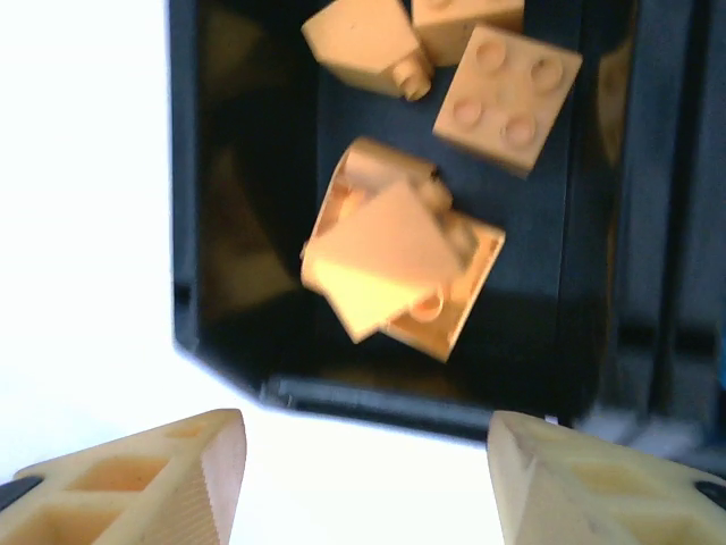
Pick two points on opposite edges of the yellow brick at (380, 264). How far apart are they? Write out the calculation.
Actual size ≈ 3.0 cm
Edges: (347, 218), (409, 305)
Size in the image = √((409 - 347)² + (305 - 218)²) = 107 px
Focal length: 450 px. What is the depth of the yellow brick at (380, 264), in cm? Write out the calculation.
Depth = focal length × actual size / size in the image = 450 × 3.0 / 107 = 12.6 cm
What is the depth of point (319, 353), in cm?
17.7
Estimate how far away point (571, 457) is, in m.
0.072
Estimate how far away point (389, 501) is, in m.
0.199
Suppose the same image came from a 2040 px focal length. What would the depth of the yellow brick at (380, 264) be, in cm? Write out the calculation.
Depth = focal length × actual size / size in the image = 2040 × 3.0 / 107 = 57.2 cm
